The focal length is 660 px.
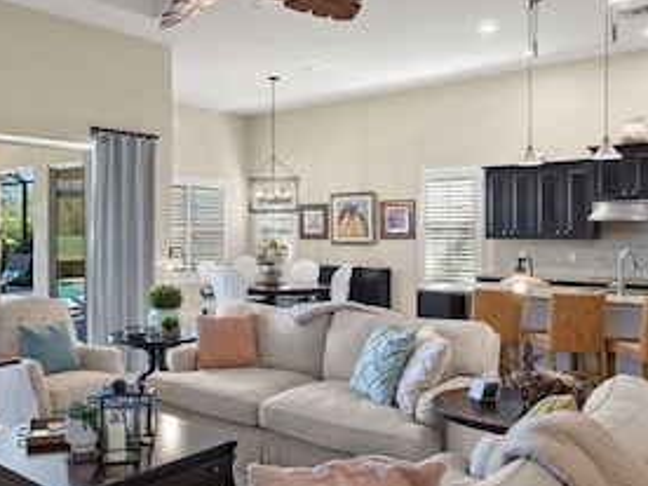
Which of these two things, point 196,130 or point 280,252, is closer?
point 280,252

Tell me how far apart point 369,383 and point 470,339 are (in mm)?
651

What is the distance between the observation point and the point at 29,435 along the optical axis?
2856mm

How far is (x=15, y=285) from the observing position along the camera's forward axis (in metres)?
9.61

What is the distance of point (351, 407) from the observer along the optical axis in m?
3.69

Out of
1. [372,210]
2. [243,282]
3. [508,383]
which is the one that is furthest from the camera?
[372,210]

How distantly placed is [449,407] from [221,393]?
1.48 m

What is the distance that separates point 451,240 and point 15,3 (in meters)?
5.84

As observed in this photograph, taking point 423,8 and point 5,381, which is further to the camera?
point 423,8

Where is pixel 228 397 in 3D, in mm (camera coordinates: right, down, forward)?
(-601, 952, 3990)

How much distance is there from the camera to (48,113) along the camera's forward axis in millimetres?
5610

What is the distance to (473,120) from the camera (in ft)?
28.4

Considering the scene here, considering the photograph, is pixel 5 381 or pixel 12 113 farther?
pixel 12 113

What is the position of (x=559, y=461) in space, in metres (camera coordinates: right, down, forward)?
(0.49, 0.47, 1.49)

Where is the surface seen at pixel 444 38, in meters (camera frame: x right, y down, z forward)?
(1.15, -2.02, 6.79)

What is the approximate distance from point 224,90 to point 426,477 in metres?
7.78

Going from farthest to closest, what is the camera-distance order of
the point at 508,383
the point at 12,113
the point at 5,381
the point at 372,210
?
the point at 372,210 > the point at 12,113 > the point at 5,381 > the point at 508,383

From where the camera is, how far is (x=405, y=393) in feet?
11.9

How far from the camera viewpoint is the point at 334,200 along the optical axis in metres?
9.84

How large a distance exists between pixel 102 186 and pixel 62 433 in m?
3.52

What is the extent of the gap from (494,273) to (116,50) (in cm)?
518

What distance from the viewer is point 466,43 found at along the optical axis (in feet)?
23.0

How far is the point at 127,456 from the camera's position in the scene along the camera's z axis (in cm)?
271
